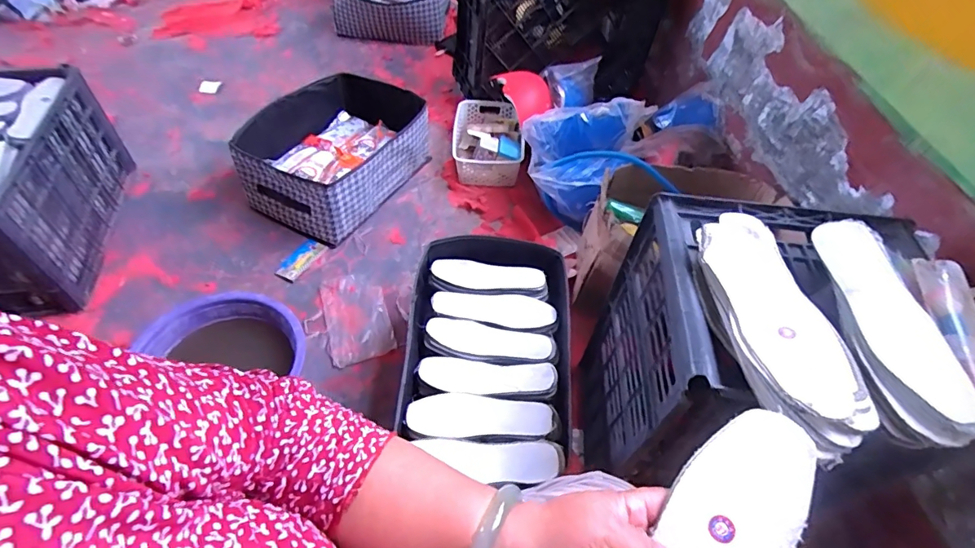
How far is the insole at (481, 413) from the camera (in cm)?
72.4
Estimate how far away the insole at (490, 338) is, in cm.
83.7
